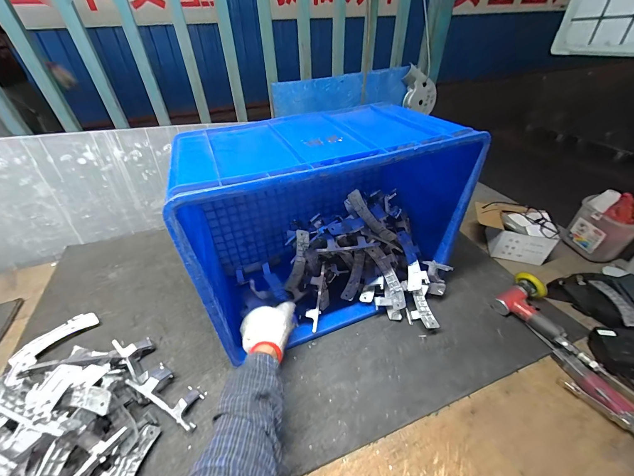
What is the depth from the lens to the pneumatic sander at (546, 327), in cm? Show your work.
Edges: (496, 306), (605, 373)
Real span across the view ≈ 28.7 cm
Span in pixels = √((605 - 496)² + (373 - 306)²) = 128 px
Focal length ≈ 270 px
Depth = focal length · real span / span in pixels = 270 · 28.7 / 128 = 60.5 cm
